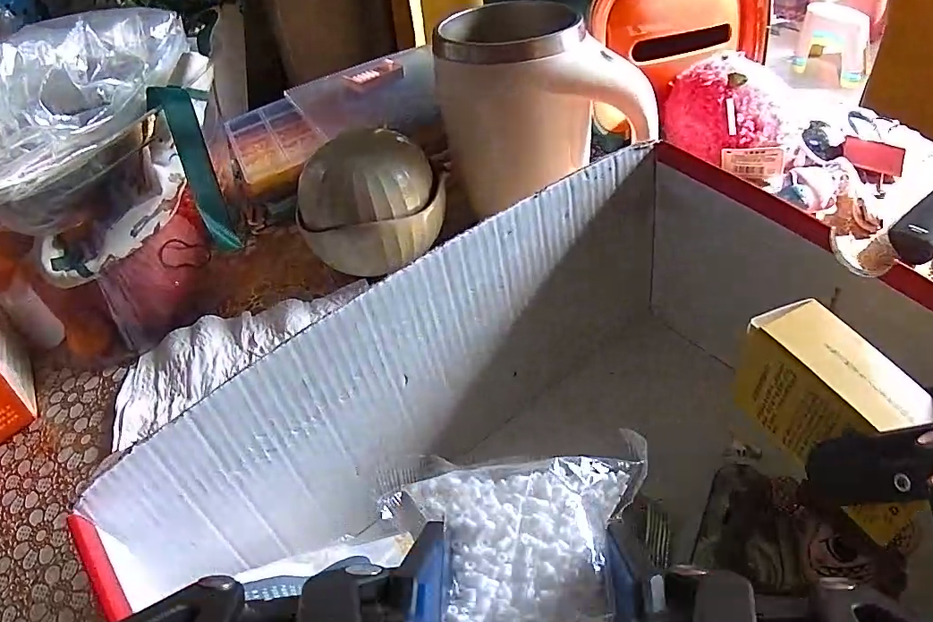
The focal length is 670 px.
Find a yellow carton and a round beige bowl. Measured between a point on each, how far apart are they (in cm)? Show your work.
Yellow carton: pixel (811, 381), depth ~ 17.4 cm
Round beige bowl: pixel (368, 197), depth ~ 35.0 cm
Difference across the image ~ 19.2 cm
Depth difference = 35.0 - 17.4 = 17.6 cm
Total distance = sqrt(difference across the image**2 + depth difference**2) = sqrt(19.2**2 + 17.6**2) = 26.0 cm
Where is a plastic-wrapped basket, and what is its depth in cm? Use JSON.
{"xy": [58, 166], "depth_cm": 27.3}
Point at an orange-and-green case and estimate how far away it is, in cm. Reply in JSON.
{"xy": [675, 15], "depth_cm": 41.9}
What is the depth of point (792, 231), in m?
0.25
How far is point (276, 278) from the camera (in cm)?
41.6
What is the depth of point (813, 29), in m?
1.76
